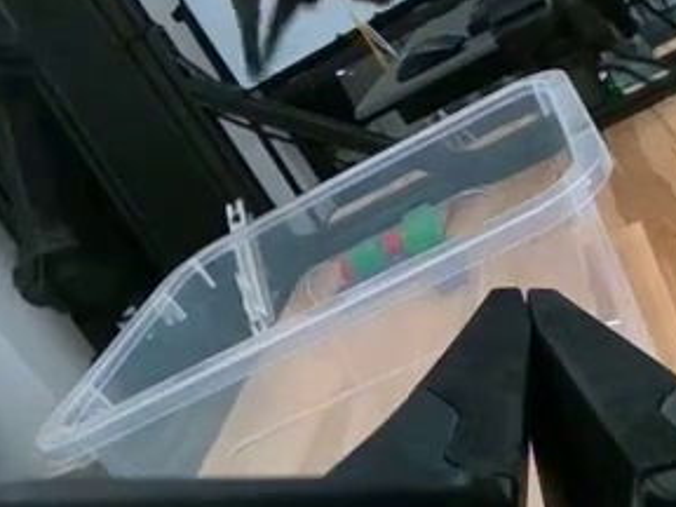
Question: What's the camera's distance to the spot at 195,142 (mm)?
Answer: Somewhere near 797 millimetres.

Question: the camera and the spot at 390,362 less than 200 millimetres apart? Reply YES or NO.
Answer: NO.

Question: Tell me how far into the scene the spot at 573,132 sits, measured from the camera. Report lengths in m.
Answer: I'd say 0.290 metres.

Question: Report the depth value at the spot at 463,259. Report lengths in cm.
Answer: Estimated at 25.3 centimetres.

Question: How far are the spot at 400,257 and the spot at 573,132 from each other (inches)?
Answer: It's about 5.6 inches.

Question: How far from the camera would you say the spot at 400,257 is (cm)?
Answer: Close to 40.9 centimetres.

